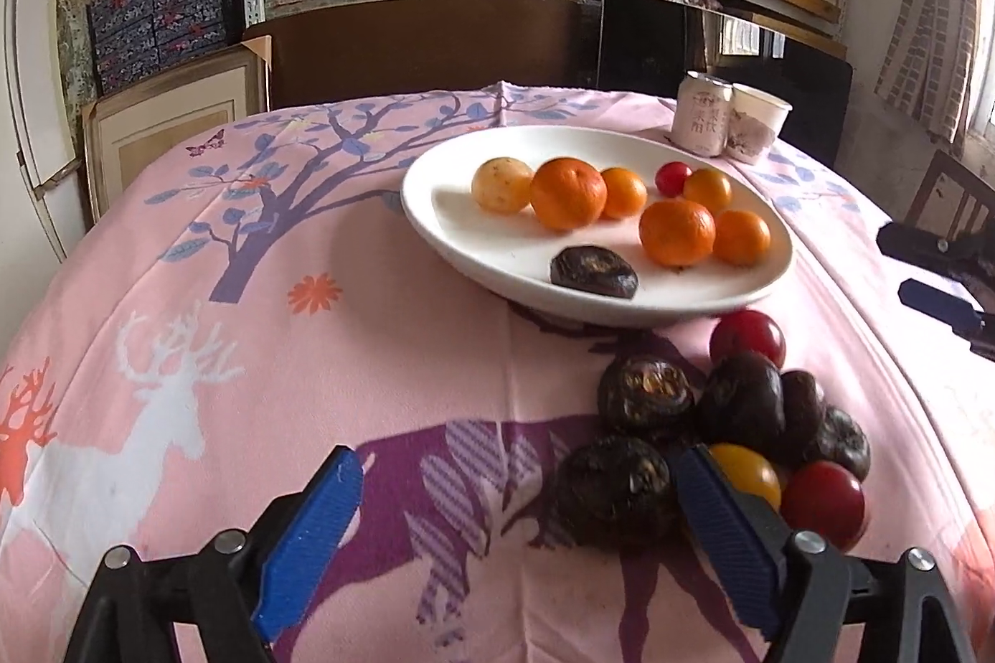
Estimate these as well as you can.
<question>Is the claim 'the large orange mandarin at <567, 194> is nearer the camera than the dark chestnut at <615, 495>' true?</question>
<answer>No</answer>
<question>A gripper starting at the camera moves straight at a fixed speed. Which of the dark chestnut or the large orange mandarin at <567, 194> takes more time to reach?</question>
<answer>The large orange mandarin</answer>
